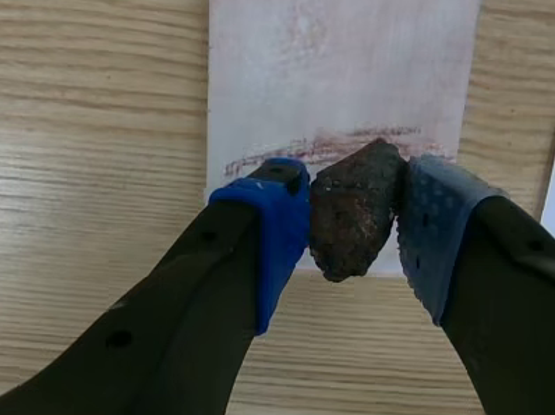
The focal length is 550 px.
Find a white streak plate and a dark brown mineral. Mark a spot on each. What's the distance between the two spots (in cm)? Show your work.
White streak plate: pixel (350, 41), depth ≈ 12.7 cm
Dark brown mineral: pixel (356, 212), depth ≈ 13.5 cm
Offset across the image ≈ 4.0 cm
Depth offset = 13.5 - 12.7 = 0.8 cm
Straight-line distance = sqrt(offset across the image^2 + depth offset^2) = sqrt(4.0^2 + 0.8^2) = 4.1 cm
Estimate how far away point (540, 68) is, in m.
0.140
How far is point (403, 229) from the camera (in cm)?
14.6
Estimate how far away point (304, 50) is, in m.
0.128
